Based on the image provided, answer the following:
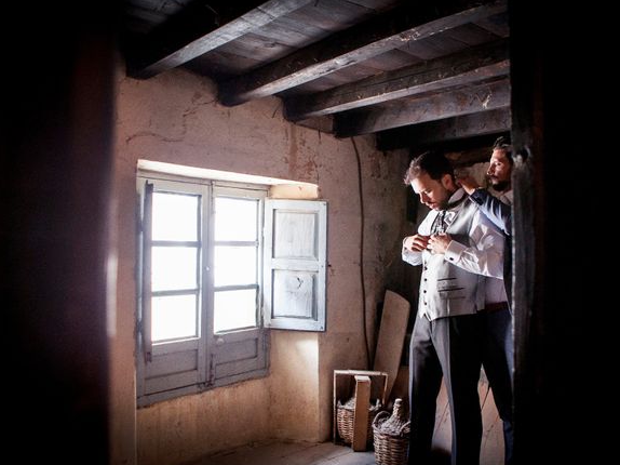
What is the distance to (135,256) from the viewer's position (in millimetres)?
2908

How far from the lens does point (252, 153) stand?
11.4ft

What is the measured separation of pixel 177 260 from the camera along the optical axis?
3.49m

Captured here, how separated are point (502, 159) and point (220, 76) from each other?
193cm

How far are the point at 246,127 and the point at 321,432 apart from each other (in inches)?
102

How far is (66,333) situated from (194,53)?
7.24 feet

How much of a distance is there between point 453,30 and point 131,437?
3007 mm

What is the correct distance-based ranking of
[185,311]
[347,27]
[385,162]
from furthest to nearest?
[385,162], [185,311], [347,27]

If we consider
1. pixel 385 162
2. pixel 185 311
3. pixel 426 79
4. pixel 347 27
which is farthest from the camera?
pixel 385 162

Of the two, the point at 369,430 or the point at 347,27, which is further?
the point at 369,430

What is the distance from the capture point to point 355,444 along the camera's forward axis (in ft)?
12.3

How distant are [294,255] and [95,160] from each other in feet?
11.3

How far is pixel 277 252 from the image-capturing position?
3.97 m

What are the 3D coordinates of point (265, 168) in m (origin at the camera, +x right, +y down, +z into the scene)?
(-0.35, -0.50, 3.55)

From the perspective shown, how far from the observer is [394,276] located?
4615 mm

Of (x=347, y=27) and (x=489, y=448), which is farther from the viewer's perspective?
(x=489, y=448)

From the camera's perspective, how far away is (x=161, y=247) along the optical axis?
337 cm

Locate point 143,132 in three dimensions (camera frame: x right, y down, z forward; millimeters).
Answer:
(-1046, -626, 2858)

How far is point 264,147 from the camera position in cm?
354

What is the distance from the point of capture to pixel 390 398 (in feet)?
13.1

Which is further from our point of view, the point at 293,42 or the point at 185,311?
the point at 185,311

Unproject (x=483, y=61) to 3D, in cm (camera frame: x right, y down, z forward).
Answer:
(98, -96, 259)

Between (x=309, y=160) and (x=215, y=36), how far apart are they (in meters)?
1.79
